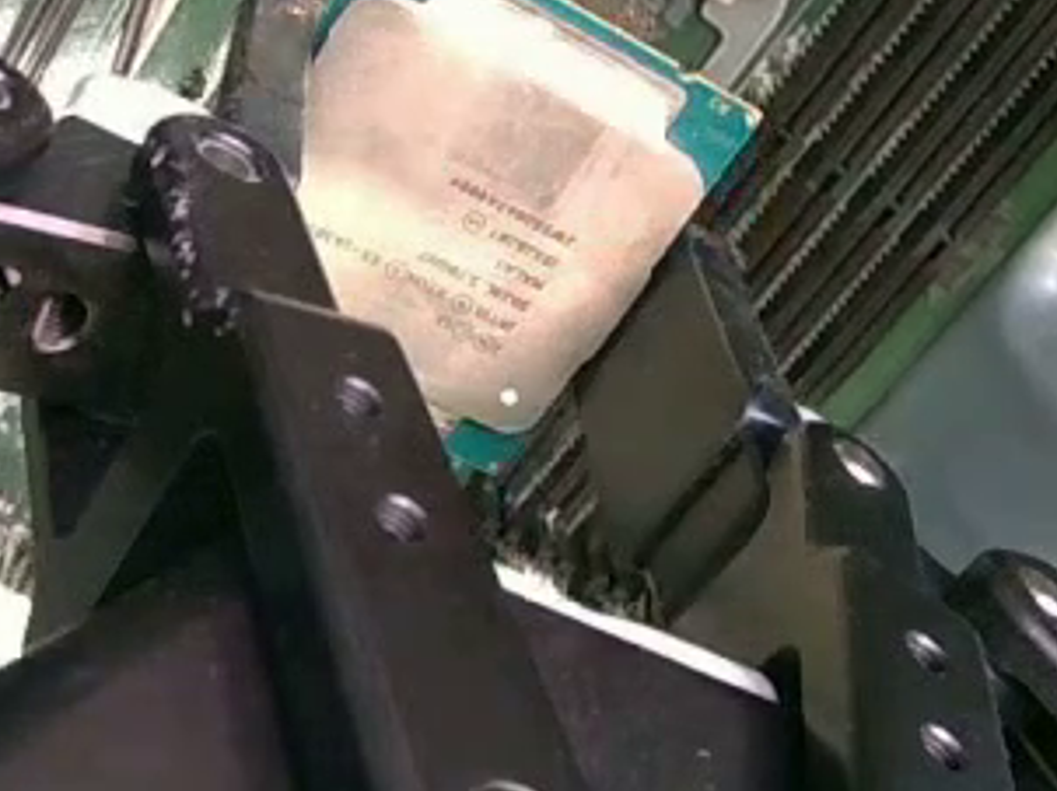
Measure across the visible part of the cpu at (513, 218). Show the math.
True span ≈ 4.3 cm
Edge pixels: (309, 66), (631, 307)
Span in pixels = sqrt((631 - 309)^2 + (307 - 66)^2) = 402 px
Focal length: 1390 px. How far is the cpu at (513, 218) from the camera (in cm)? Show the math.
Depth = focal length * true span / span in pixels = 1390 * 4.3 / 402 = 14.9 cm
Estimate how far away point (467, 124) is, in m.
0.140
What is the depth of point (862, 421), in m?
0.221
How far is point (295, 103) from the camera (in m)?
0.129
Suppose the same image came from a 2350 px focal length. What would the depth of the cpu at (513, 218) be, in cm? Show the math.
Depth = focal length * true span / span in pixels = 2350 * 4.3 / 402 = 25.1 cm
